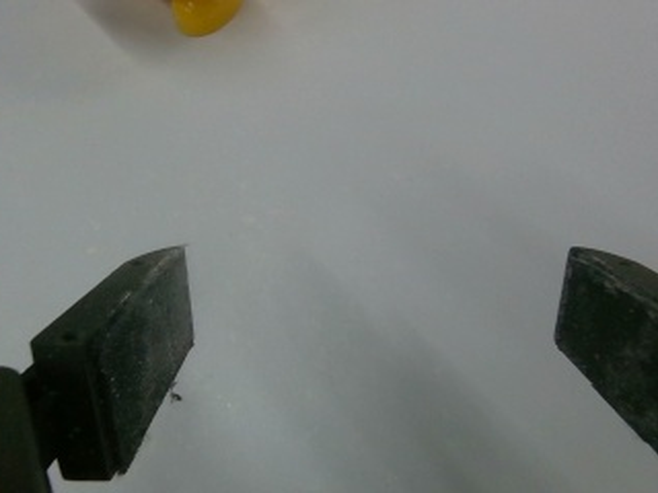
Pixel column 424, row 161 sits 0.18 m from the camera.
Out of pixel column 424, row 290 and pixel column 467, row 454, the one further from the camera is pixel column 424, row 290.
Compared with pixel column 441, row 233, pixel column 473, row 38 is farther from the lens by 0.06 m.
The distance from pixel column 467, row 454 to pixel column 441, row 233 is 0.08 m.
Relative to the camera, pixel column 297, row 393 sits at a depth of 0.14 m.
The camera's distance to pixel column 210, row 432 comes out to 0.13 m.
